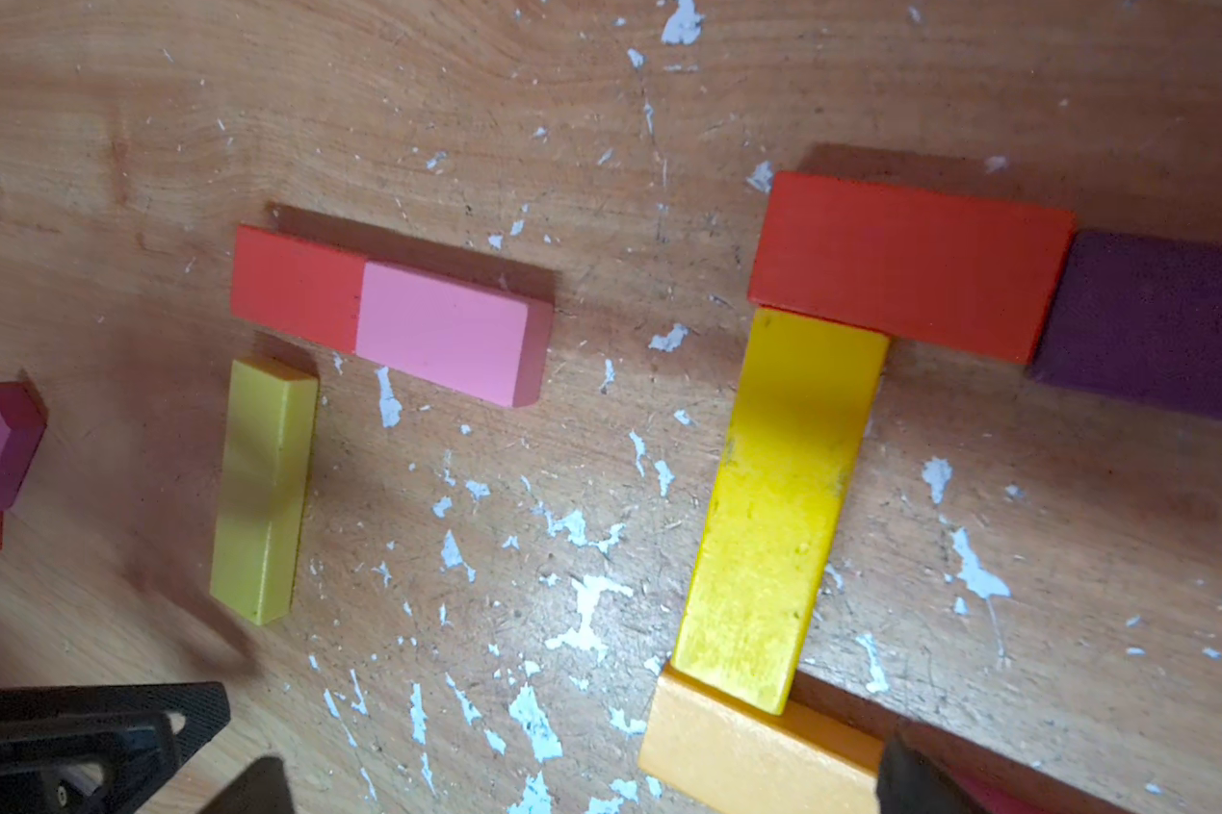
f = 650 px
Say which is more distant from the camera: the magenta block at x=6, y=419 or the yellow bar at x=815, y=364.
the magenta block
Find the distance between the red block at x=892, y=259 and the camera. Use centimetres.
13.9 centimetres
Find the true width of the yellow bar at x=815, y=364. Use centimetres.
2.9 centimetres
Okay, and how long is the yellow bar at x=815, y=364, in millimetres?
89 millimetres
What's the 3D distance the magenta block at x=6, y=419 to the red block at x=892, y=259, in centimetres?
38.0 centimetres
